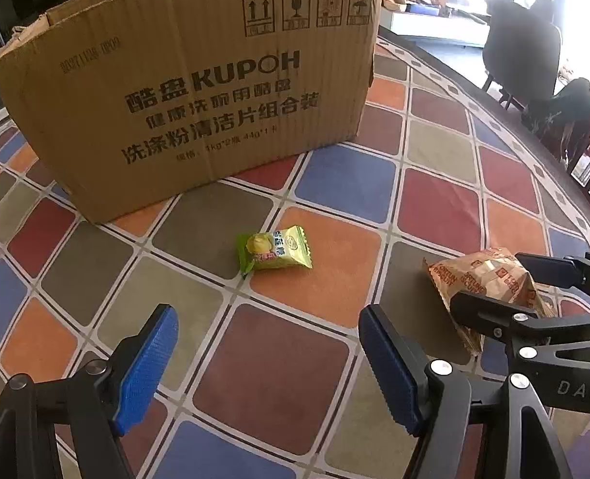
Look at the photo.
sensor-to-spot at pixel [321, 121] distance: 0.21 m
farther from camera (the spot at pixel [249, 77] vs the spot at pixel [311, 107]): the spot at pixel [311, 107]
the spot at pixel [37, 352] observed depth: 0.14 m
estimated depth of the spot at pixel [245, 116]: 0.17 m
